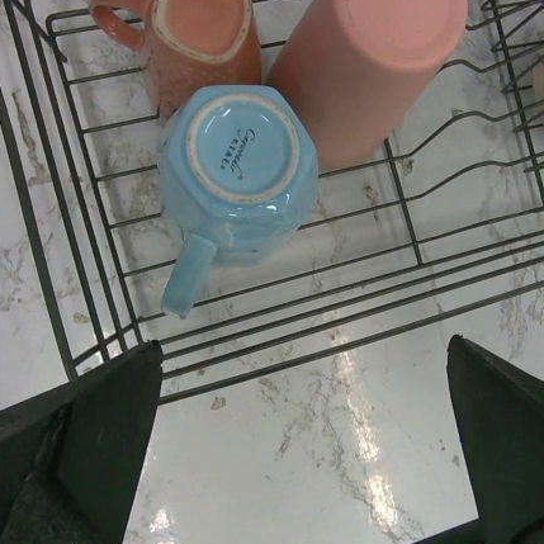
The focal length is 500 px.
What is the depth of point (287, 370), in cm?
34.3
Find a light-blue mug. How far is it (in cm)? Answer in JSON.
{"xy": [239, 162], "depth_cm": 20.8}
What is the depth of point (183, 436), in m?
0.328
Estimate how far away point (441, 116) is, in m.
0.372
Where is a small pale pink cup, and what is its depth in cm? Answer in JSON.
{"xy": [368, 47], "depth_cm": 20.1}
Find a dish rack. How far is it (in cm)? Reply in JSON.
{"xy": [539, 237], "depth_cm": 38.6}
